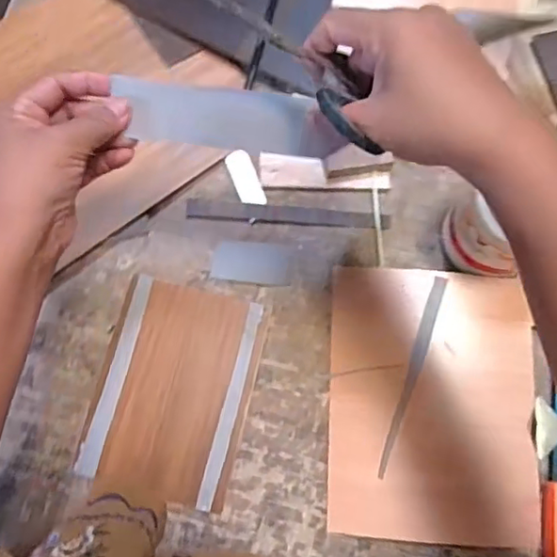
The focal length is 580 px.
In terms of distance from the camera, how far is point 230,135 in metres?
0.378

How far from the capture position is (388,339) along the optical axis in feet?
1.693

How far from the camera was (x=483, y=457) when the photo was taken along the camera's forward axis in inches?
19.42

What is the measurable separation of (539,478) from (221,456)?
0.260 m

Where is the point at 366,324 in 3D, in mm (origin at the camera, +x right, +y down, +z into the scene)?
(76, 40, 523)

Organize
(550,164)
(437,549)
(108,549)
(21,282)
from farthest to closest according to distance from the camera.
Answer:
(437,549), (21,282), (550,164), (108,549)

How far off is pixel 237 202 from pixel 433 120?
279mm

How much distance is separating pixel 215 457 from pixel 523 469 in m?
0.253

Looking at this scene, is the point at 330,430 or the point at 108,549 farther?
the point at 330,430

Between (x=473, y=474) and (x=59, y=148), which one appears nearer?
(x=59, y=148)

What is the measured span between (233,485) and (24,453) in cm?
18.2

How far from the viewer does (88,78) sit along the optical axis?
0.366 m

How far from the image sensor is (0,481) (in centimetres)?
48.8

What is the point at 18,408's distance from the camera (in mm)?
504

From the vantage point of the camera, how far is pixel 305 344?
1.712 feet

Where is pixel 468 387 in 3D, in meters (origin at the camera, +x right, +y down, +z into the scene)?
(0.158, 0.091, 0.503)

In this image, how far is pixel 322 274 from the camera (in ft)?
1.758

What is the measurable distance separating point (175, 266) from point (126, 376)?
108mm

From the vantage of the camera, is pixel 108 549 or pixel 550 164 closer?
pixel 108 549

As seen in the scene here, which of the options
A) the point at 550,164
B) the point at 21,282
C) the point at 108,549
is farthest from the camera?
the point at 21,282

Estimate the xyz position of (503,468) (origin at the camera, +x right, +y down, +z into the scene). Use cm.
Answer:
(18.3, 15.4, 49.3)

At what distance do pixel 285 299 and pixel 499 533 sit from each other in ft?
0.840

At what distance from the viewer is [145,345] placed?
0.514 meters
